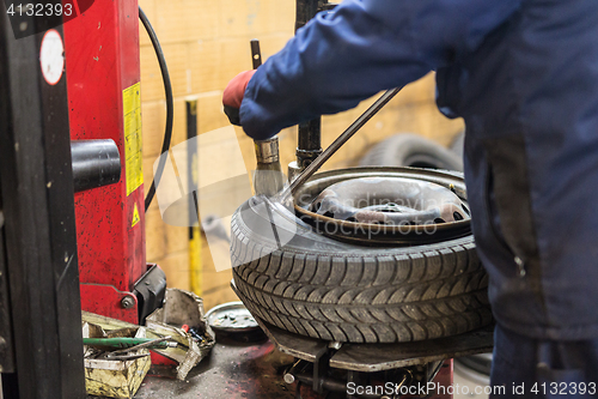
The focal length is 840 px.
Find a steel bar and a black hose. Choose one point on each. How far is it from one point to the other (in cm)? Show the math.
Steel bar: at (337, 144), depth ~ 193.7 cm
Black hose: at (168, 106), depth ~ 224.5 cm
Difference across the image ~ 45.8 cm
Depth difference = 224.5 - 193.7 = 30.8 cm
Total distance = sqrt(difference across the image**2 + depth difference**2) = sqrt(45.8**2 + 30.8**2) = 55.2 cm
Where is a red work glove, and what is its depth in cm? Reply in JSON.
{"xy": [236, 95], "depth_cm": 175.5}
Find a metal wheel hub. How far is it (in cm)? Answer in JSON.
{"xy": [390, 201], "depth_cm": 211.9}
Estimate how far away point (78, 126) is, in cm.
181.8
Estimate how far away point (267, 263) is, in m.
1.762
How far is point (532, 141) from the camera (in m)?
1.438
